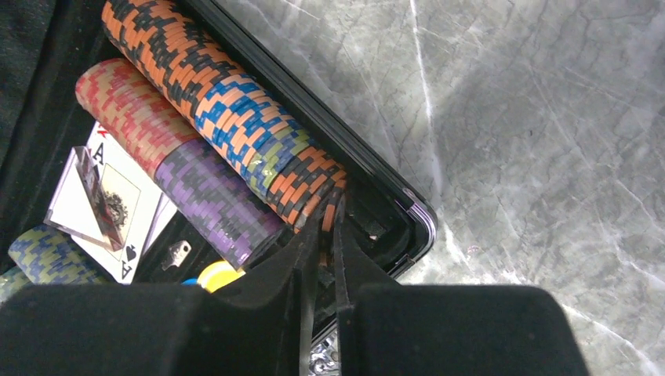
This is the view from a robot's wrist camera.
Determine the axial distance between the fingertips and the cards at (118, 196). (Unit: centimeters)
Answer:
approx. 5.3 cm
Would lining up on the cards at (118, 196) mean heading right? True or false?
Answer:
false
